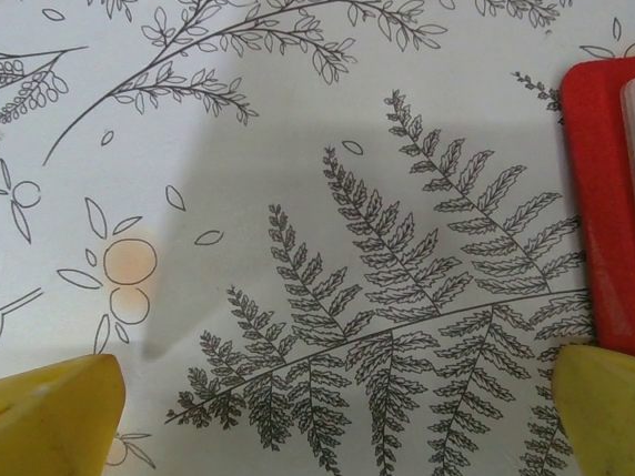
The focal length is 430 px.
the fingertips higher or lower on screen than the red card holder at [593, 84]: Lower.
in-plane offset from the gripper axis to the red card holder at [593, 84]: Right 5.5 cm, then up 5.6 cm.
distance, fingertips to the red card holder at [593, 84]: 8.3 cm.
